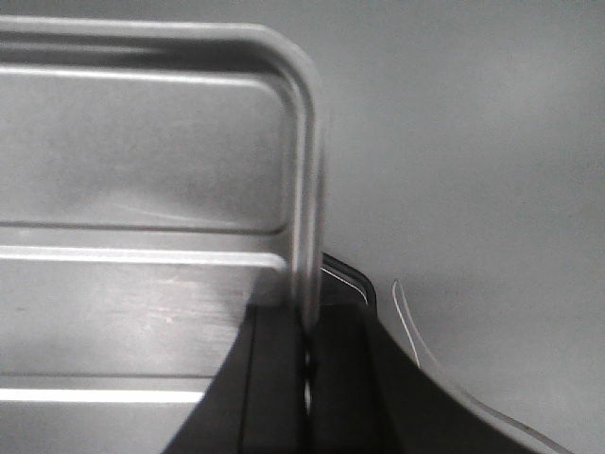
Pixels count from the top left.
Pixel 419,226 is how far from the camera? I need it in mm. 933
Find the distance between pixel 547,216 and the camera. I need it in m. 0.949
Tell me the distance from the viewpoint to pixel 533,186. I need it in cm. 93.9
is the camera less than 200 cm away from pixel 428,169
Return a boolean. True
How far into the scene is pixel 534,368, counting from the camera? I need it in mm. 966
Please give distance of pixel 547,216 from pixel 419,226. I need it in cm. 26.2
